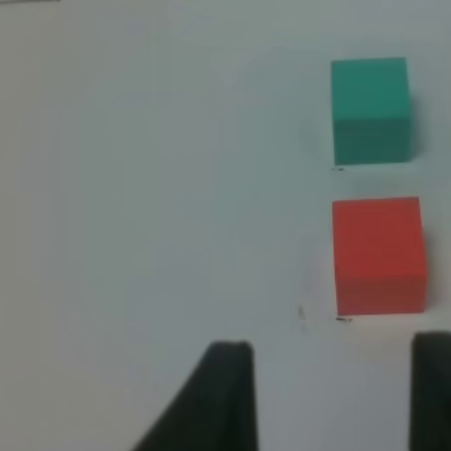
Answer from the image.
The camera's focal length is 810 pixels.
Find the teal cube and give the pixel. x=371, y=111
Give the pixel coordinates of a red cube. x=376, y=255
